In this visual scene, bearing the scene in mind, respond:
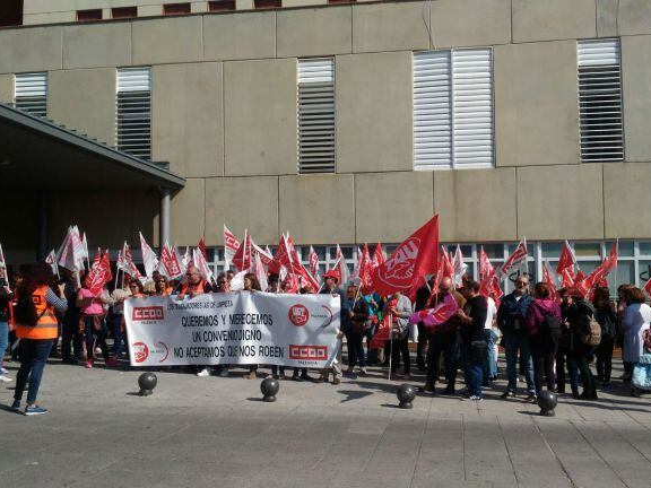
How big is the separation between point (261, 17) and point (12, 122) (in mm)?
10095

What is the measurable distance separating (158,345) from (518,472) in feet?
27.1

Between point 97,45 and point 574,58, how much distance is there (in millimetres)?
14368

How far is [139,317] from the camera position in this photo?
13.4 meters

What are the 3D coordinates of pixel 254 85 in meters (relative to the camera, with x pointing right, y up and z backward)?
(-2.13, 4.79, -21.51)

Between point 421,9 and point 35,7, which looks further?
point 35,7

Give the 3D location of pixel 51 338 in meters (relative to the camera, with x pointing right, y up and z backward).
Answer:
(-3.51, -1.21, -9.11)

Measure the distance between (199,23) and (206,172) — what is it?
4658mm

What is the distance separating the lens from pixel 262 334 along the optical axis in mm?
12764

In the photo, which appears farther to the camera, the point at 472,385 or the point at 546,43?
the point at 546,43

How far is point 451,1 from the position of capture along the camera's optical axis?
67.8 ft

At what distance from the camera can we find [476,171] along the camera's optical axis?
799 inches

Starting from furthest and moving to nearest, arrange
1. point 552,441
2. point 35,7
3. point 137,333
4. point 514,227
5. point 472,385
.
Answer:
point 35,7, point 514,227, point 137,333, point 472,385, point 552,441

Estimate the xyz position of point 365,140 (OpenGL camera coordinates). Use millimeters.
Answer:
(1171, 3019, -20814)

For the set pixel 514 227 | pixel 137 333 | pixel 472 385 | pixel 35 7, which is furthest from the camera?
pixel 35 7

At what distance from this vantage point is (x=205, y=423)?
9162mm

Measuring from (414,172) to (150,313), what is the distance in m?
9.80

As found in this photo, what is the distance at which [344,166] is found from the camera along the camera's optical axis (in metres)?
20.9

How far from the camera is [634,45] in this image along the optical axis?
64.9 ft

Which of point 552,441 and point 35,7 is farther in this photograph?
point 35,7

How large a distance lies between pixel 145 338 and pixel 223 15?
1220 centimetres

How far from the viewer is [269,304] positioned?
42.0ft

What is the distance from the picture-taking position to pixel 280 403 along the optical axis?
35.0 feet
